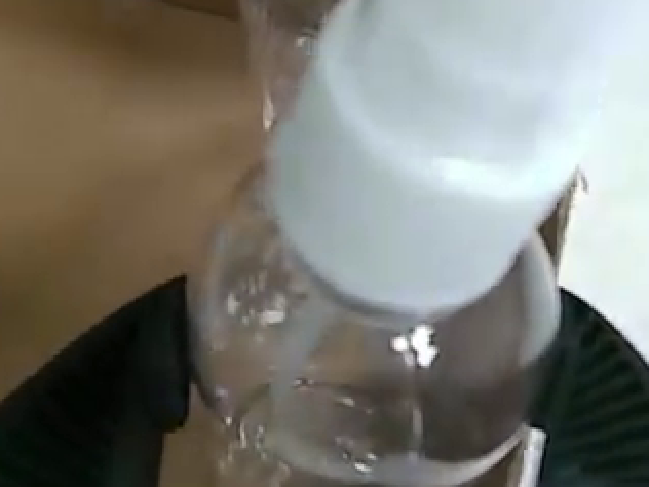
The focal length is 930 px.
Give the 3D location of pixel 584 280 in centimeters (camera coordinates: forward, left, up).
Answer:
(20.4, -5.5, -0.8)

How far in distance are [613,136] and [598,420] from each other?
4.84 inches

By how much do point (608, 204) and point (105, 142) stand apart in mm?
111

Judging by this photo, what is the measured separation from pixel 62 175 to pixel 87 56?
0.097 feet

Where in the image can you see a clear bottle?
[415,383]

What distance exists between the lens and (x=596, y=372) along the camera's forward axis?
0.11 m

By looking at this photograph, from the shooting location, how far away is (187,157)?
19.8 centimetres

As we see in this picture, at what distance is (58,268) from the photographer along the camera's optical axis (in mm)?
188

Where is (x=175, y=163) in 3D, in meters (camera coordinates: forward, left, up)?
(0.198, 0.032, 0.017)

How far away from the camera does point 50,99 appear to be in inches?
7.90

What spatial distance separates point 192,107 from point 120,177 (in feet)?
0.07

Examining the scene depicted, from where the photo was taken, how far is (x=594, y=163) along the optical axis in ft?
0.70

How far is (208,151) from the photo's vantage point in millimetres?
199

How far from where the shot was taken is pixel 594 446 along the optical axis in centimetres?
10.2

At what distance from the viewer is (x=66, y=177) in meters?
0.20
